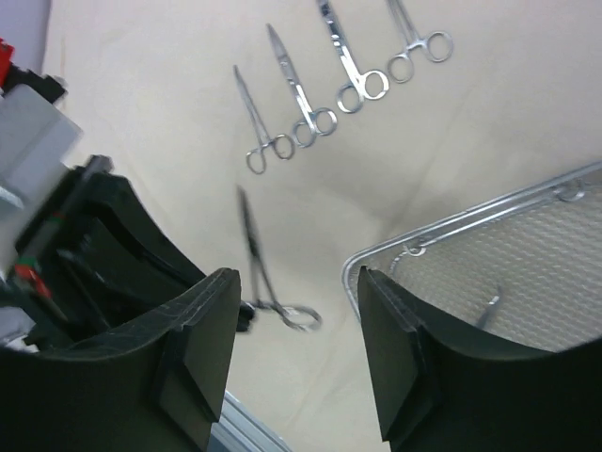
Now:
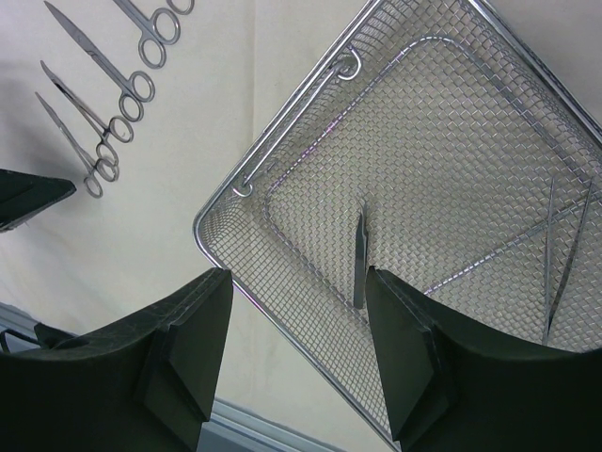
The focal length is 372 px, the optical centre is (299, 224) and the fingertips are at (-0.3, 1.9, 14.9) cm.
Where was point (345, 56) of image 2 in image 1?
[571, 184]
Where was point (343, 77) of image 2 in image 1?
[563, 198]
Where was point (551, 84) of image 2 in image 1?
out of view
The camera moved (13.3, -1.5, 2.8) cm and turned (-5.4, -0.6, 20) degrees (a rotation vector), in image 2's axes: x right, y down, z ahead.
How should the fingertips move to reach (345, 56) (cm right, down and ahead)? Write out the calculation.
Same point in image 1: (571, 184)
Lens distortion: small
Corrected for the turn = (571, 184) rotated by (5.4, 0.6, -20) degrees = (547, 53)
Disparity in x = 547 − 345 = 202 px
Pixels from centre = 547 − 299 = 248 px
Depth = (focal length × move right − pixels from centre × move ahead) / disparity = (372 × 13.3 − 248 × 2.8) / 202 = (4947.6 − 694.4) / 202 = 4253.2 / 202 = 21.1 cm
Right of the camera = (x − centre x) × depth / focal length = (345 − 299) × 21.1 / 372 = 2.6 cm
Down from the camera = (y − centre y) × depth / focal length = (56 − 224) × 21.1 / 372 = -9.5 cm
Offset = (right, down, depth) − fingertips = (2.6, -9.5, 21.1) − (-0.3, 1.9, 14.9) = (2.9, -11.4, 6.2) cm
Between the fingers? no
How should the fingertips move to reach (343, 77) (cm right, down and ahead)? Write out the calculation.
Same point in image 1: (563, 198)
Lens distortion: small
Corrected for the turn = (563, 198) rotated by (5.4, 0.6, -20) degrees = (543, 70)
Disparity in x = 543 − 343 = 200 px
Pixels from centre = 543 − 299 = 244 px
Depth = (focal length × move right − pixels from centre × move ahead) / disparity = (372 × 13.3 − 244 × 2.8) / 200 = (4947.6 − 683.2) / 200 = 4264.4 / 200 = 21.3 cm
Right of the camera = (x − centre x) × depth / focal length = (343 − 299) × 21.3 / 372 = 2.5 cm
Down from the camera = (y − centre y) × depth / focal length = (77 − 224) × 21.3 / 372 = -8.4 cm
Offset = (right, down, depth) − fingertips = (2.5, -8.4, 21.3) − (-0.3, 1.9, 14.9) = (2.8, -10.3, 6.4) cm
Between the fingers? no
